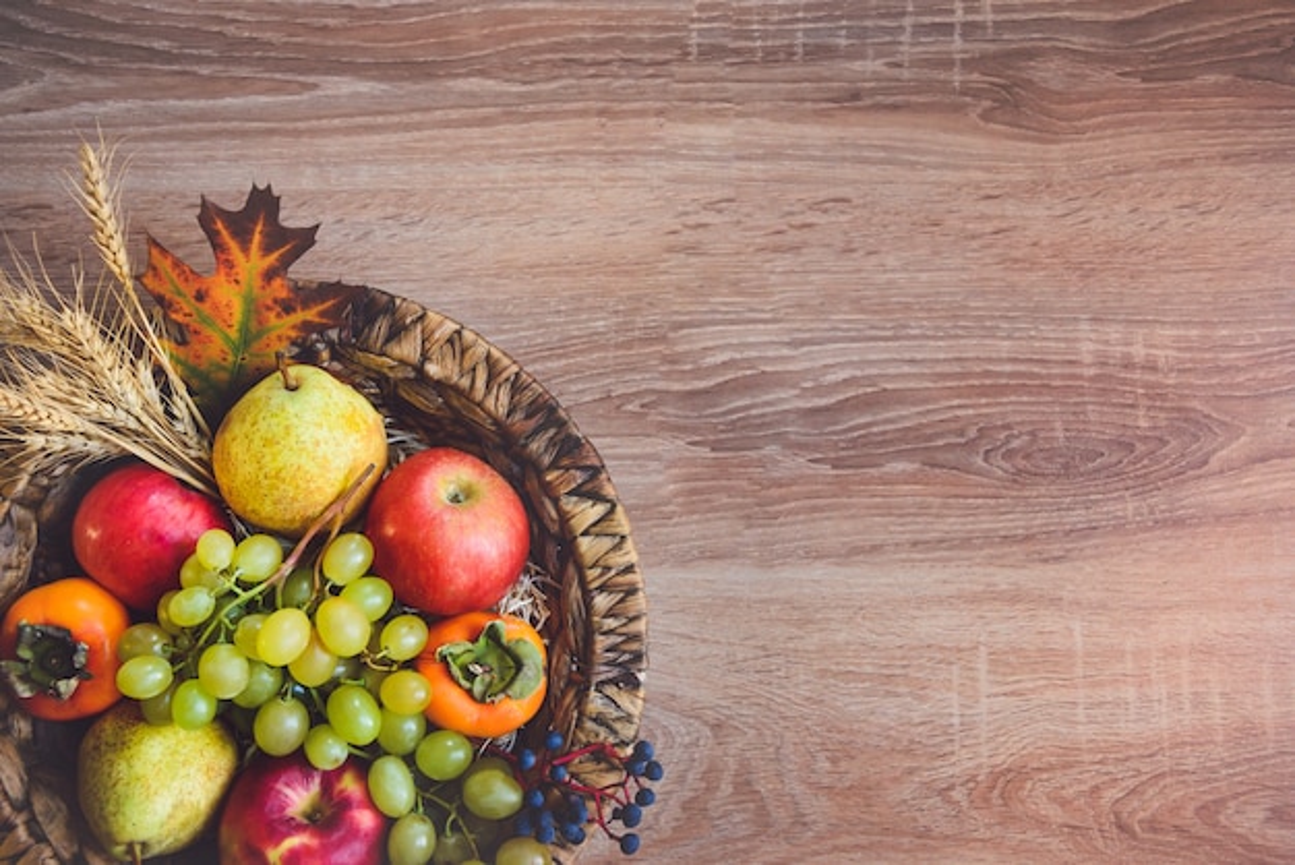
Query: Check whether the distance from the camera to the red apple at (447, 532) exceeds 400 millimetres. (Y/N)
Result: Y
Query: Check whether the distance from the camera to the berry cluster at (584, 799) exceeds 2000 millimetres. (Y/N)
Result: N
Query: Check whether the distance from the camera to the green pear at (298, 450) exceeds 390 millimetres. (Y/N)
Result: Y
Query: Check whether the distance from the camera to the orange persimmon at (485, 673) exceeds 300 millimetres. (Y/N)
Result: Y
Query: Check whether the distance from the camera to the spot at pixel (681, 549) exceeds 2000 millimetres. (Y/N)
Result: N
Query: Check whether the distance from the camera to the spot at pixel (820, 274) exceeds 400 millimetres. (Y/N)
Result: Y
